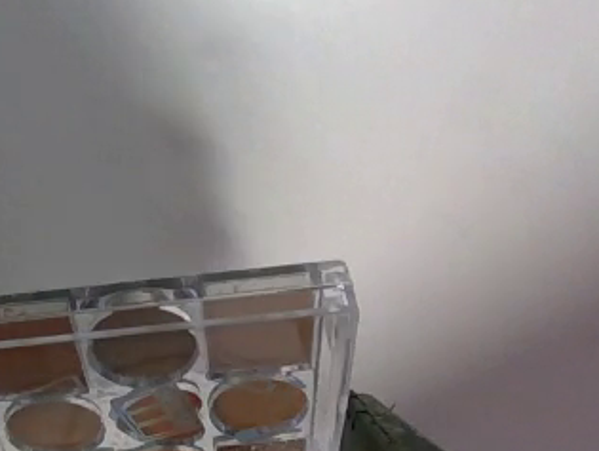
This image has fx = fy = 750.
Given 0.34 meters, is the point at (61, 122) nearer the camera than that? -> Yes
Would you say the point at (423, 406) lies more than 0.48 meters from where the camera is? -> No
From the camera's point of view, is the point at (453, 33) or the point at (328, 450) farther away? -> The point at (453, 33)
Give me the range from the camera to the point at (151, 2). (Unit: m) -> 0.143 meters
What's the distance from my viewpoint to the point at (54, 40)? (Unit: m) -> 0.141 meters
Find the distance between the point at (251, 366) and the camera. (Unit: m) -> 0.125 meters
